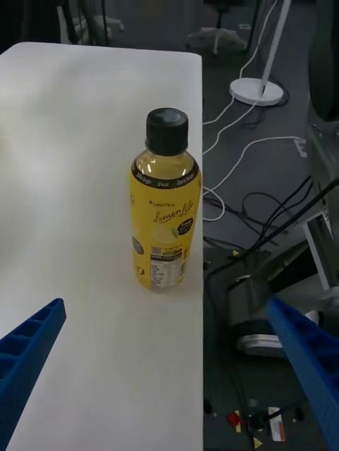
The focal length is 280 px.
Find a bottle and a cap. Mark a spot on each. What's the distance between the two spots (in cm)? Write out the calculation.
Bottle: at (165, 187), depth ≈ 21.1 cm
Cap: at (166, 132), depth ≈ 18.9 cm
Difference across the image ≈ 3.5 cm
Depth difference = 21.1 - 18.9 = 2.2 cm
Total distance = √(difference across the image² + depth difference²) = √(3.5² + 2.2²) = 4.1 cm
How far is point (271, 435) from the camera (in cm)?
68.7
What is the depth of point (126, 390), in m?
0.27
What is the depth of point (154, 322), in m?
0.31
